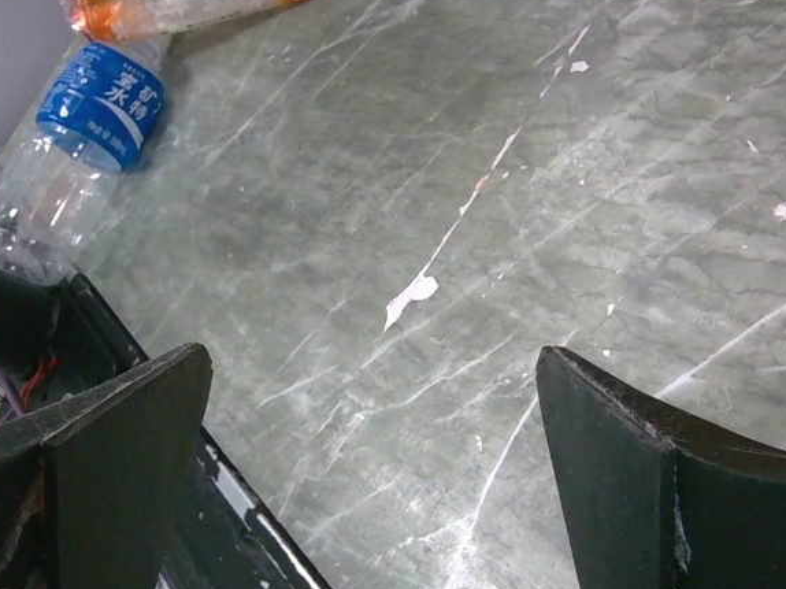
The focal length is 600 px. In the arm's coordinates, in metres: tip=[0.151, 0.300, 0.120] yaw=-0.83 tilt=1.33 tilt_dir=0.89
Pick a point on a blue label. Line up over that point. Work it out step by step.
Blue label: at (106, 95)
Where the gripper would land: (526, 427)
Error right in the image ≈ -0.256 m
Error up in the image ≈ 0.240 m
Image right, in the arm's axes = (cos(yaw), sin(yaw)) = (cos(-0.83), sin(-0.83)) = (0.675, -0.738)
Image up, in the arm's axes = (-sin(yaw), cos(yaw)) = (0.738, 0.675)
Move = error right × image right + error up × image up = -0.256 × (0.675, -0.738) + 0.240 × (0.738, 0.675) = (0.004, 0.351) m
New position = tip + move = (0.151, 0.300) + (0.004, 0.351) = (0.155, 0.651) m
Distance to move = √(0.004² + 0.351²) = 0.351 m
Lined up before moving (within 0.02 m)? 0.351 ≥ 0.02, so no
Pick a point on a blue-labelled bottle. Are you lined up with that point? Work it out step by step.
Blue-labelled bottle: at (41, 212)
Where the gripper would land: (526, 427)
Error right in the image ≈ -0.371 m
Error up in the image ≈ 0.198 m
Image right, in the arm's axes = (cos(yaw), sin(yaw)) = (cos(-0.83), sin(-0.83)) = (0.675, -0.738)
Image up, in the arm's axes = (-sin(yaw), cos(yaw)) = (0.738, 0.675)
Move = error right × image right + error up × image up = -0.371 × (0.675, -0.738) + 0.198 × (0.738, 0.675) = (-0.104, 0.407) m
New position = tip + move = (0.151, 0.300) + (-0.104, 0.407) = (0.047, 0.707) m
Distance to move = √((-0.104)² + 0.407²) = 0.420 m
Lined up (within 0.02 m)? 0.420 ≥ 0.02, so no
